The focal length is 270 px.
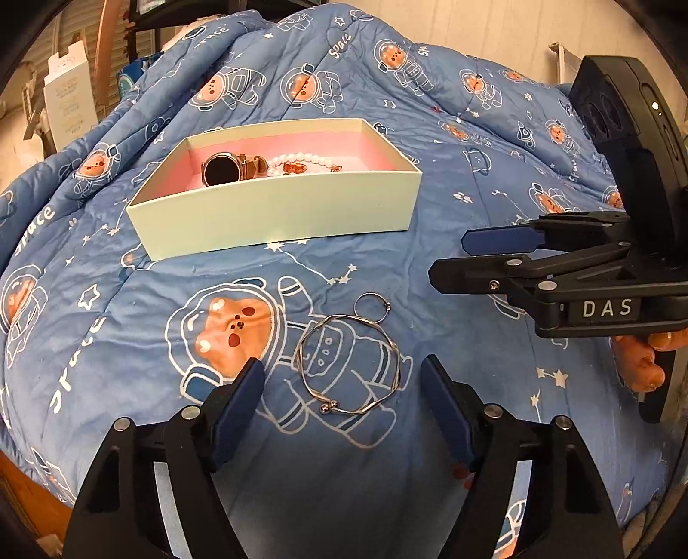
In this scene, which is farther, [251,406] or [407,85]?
[407,85]

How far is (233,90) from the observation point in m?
0.27

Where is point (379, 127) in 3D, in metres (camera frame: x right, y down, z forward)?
(0.057, -0.259, 0.363)

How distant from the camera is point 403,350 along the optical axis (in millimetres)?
128

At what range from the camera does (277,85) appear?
11.94 inches

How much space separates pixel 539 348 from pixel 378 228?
0.14 m

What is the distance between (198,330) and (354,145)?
25.0 centimetres

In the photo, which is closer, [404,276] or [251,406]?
[251,406]

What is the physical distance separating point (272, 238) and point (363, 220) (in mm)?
64

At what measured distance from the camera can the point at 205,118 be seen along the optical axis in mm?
279

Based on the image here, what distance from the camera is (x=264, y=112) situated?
0.32 metres

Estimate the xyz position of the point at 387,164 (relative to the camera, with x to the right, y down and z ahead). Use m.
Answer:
(0.037, -0.106, 0.205)

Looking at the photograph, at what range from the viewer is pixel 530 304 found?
0.08 meters

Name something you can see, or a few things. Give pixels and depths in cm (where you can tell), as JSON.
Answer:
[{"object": "box", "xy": [275, 202], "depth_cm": 15.1}, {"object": "bangle", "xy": [349, 364]}]

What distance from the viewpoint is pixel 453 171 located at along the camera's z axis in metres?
0.28

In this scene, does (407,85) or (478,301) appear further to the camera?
(407,85)

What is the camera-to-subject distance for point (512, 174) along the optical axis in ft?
0.98

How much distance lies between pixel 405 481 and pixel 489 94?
24.69 inches
